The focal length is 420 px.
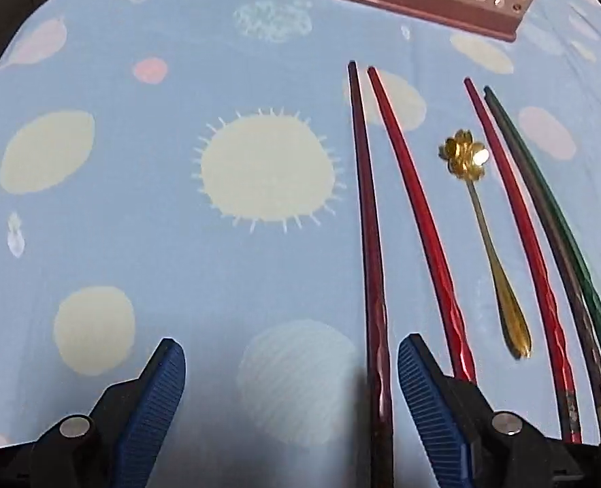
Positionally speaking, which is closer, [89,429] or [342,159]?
[89,429]

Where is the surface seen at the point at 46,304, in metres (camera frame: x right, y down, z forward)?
(-0.098, 0.024, 0.139)

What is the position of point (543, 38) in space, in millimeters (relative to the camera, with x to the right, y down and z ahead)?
(236, -195, 318)

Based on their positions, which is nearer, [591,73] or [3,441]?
[3,441]

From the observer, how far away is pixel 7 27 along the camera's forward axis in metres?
0.244

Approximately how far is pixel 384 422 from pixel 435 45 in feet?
0.814

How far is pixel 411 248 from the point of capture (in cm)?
17.9

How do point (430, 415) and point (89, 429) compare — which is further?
point (430, 415)

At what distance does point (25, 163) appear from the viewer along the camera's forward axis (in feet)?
0.541

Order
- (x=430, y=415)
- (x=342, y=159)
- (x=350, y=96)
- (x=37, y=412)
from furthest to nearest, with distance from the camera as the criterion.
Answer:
(x=350, y=96) > (x=342, y=159) > (x=37, y=412) > (x=430, y=415)

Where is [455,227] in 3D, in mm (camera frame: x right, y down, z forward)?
(73, -7, 189)

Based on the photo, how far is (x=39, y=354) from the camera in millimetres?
130

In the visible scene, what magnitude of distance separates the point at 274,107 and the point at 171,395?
0.492 feet

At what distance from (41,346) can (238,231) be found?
0.301 ft

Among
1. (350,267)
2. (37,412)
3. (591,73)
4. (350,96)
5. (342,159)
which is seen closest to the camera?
(37,412)

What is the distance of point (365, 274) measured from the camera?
16.9 centimetres

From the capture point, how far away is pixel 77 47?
0.202m

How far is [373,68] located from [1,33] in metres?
0.286

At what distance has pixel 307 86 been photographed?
217mm

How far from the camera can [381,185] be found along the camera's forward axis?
0.633 ft

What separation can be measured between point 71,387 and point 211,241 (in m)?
0.080

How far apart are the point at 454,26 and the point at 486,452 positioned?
0.315m

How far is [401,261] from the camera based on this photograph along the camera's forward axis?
0.175m
